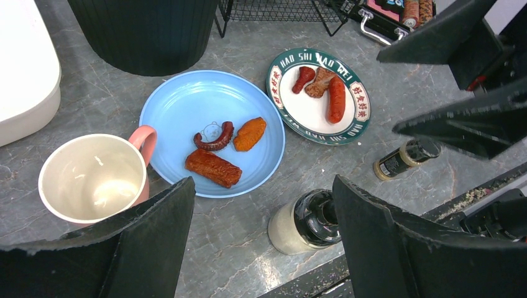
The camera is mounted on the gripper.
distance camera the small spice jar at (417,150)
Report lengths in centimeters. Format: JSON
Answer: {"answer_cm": 37.6}
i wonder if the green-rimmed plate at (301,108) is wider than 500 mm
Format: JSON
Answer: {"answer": false}
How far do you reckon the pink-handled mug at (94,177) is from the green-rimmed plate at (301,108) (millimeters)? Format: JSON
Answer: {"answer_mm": 316}
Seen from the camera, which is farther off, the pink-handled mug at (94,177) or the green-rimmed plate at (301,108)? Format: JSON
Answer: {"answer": "green-rimmed plate"}
